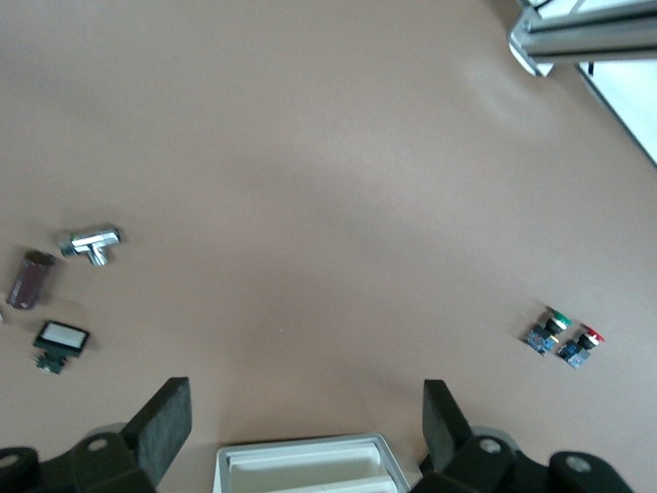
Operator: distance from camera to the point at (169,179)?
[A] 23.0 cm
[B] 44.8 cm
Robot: B
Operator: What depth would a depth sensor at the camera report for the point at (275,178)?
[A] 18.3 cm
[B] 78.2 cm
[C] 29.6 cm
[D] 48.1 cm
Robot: D
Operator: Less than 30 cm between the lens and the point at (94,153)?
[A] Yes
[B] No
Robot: B
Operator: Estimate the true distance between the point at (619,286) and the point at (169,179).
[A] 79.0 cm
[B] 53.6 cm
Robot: A
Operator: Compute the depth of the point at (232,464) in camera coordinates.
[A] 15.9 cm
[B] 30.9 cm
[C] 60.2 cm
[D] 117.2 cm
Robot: C
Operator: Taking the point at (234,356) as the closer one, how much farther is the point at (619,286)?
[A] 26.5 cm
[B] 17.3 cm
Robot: B
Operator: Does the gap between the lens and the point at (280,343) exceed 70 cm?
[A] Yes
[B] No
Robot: B
